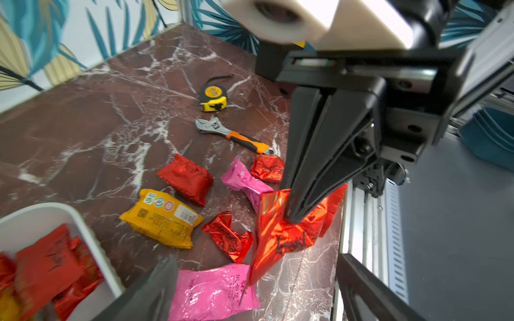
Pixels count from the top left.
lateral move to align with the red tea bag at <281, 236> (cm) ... 1.6 to the right
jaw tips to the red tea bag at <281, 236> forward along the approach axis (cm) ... 1.9
